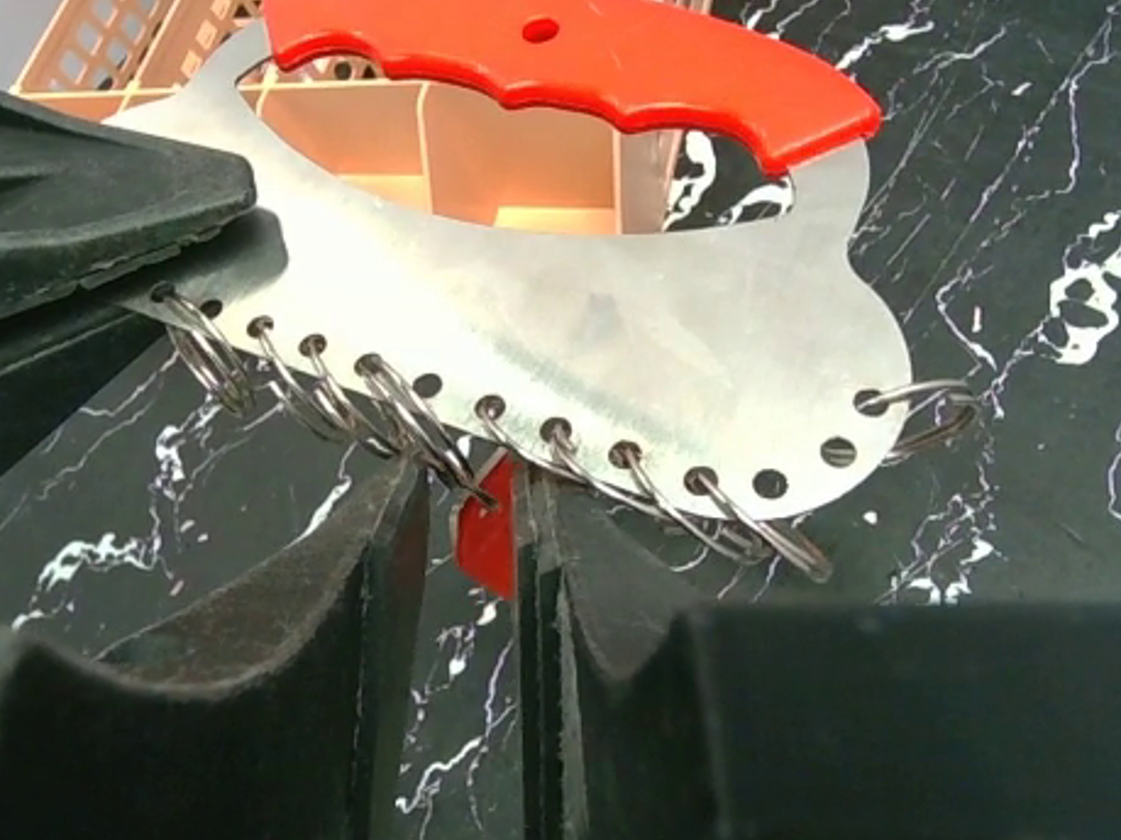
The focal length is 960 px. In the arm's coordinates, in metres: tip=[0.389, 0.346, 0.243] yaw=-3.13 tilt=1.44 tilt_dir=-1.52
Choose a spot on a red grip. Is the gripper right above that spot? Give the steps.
Red grip: at (645, 64)
Where the gripper would land: (467, 468)
Gap right in the picture ≈ 0.037 m
Gap up in the picture ≈ 0.063 m
Picture right, in the arm's axes = (cos(yaw), sin(yaw)) = (cos(-3.13), sin(-3.13)) = (-1.000, -0.012)
Picture up, in the arm's axes = (-sin(yaw), cos(yaw)) = (0.012, -1.000)
Move = gap right × picture right + gap up × picture up = 0.037 × (-1.000, -0.012) + 0.063 × (0.012, -1.000) = (-0.036, -0.063) m
Target = tip + move = (0.389, 0.346) + (-0.036, -0.063) = (0.353, 0.283) m
Distance to move = √((-0.036)² + (-0.063)²) = 0.073 m
Lined up (within 0.02 m)? 0.073 ≥ 0.02, so no
